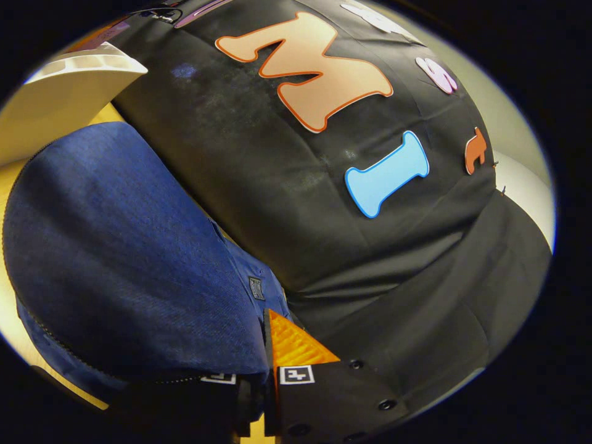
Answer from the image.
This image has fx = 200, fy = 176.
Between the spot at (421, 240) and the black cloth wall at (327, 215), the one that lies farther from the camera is the spot at (421, 240).
